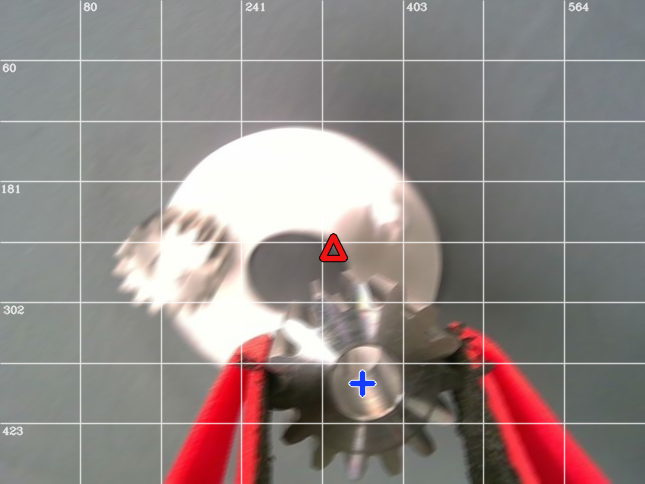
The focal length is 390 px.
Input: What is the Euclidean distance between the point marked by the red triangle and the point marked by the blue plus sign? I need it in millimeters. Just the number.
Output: 101
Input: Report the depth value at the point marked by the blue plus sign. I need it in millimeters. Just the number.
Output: 84
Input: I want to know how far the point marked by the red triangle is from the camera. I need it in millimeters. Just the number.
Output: 182
